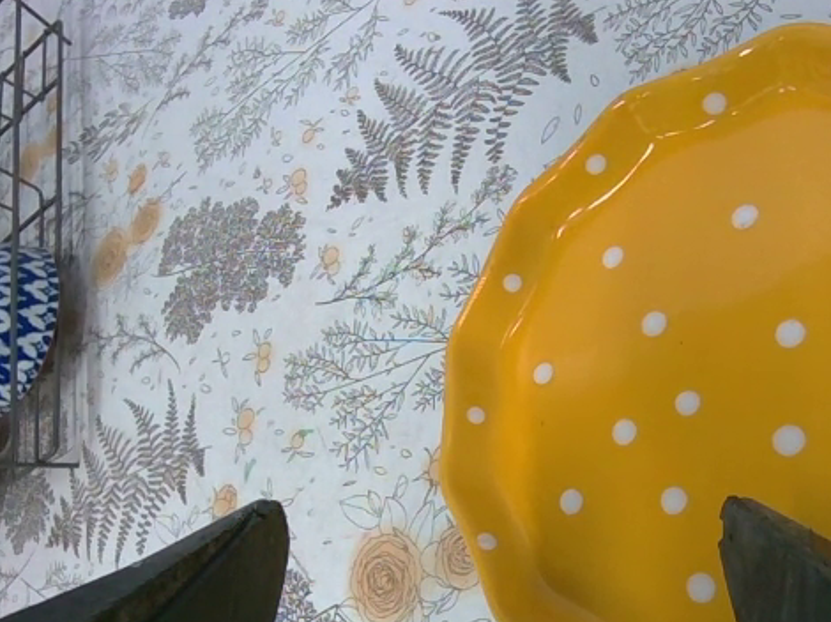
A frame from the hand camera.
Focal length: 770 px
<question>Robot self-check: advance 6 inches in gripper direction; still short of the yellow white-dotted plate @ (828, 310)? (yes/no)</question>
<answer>No.</answer>
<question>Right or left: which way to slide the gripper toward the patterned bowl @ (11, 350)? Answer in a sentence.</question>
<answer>The patterned bowl @ (11, 350) lies to the gripper's left.</answer>
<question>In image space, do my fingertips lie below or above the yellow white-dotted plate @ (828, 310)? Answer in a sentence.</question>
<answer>In the 2D image, the fingertips are below the yellow white-dotted plate @ (828, 310).</answer>
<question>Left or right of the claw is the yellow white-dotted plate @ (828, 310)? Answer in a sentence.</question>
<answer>Aligning the TCP with the yellow white-dotted plate @ (828, 310) requires a shift to the right.</answer>
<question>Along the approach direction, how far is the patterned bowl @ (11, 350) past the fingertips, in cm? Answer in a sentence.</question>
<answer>For the fingertips to be even with the patterned bowl @ (11, 350), the arm must advance 23.9 centimeters.</answer>
